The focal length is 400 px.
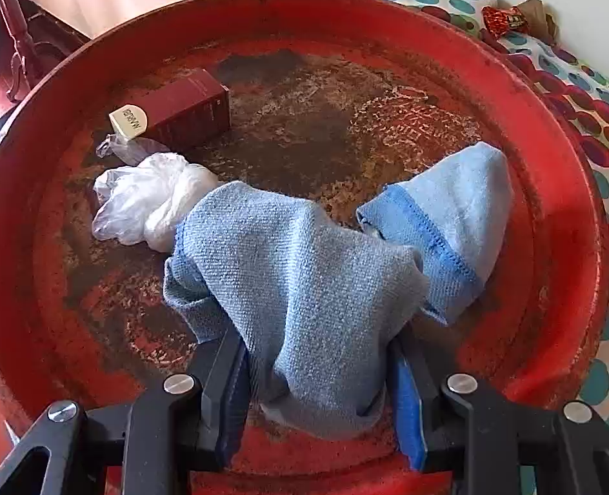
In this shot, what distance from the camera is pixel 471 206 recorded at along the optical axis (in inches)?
5.59

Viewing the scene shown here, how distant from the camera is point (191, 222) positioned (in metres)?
0.105

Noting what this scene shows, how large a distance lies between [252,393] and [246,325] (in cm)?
1.9

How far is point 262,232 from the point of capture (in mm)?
103

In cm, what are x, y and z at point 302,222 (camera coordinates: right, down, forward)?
(-0.1, -0.6, 10.1)

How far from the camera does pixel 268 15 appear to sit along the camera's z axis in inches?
10.22

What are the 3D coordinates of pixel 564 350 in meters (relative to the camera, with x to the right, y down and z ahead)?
(0.102, 0.044, 0.130)

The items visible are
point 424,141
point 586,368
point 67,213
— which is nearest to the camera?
point 586,368

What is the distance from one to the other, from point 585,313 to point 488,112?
15.5 cm

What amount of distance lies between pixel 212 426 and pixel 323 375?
0.030 m

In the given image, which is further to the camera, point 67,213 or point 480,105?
point 480,105

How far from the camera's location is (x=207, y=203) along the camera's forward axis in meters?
0.107

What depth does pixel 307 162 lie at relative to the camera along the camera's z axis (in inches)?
8.30

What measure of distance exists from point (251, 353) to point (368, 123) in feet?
0.566

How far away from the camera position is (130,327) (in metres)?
0.161

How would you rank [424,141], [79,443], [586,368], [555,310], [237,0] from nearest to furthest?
[79,443] < [586,368] < [555,310] < [424,141] < [237,0]

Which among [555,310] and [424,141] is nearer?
[555,310]

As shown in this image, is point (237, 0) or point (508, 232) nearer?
point (508, 232)

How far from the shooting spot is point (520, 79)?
20.2 cm

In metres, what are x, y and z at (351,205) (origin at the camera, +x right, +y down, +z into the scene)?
(0.023, -0.021, 0.197)

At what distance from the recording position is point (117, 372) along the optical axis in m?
0.150

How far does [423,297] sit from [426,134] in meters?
0.154

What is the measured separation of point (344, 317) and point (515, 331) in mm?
114
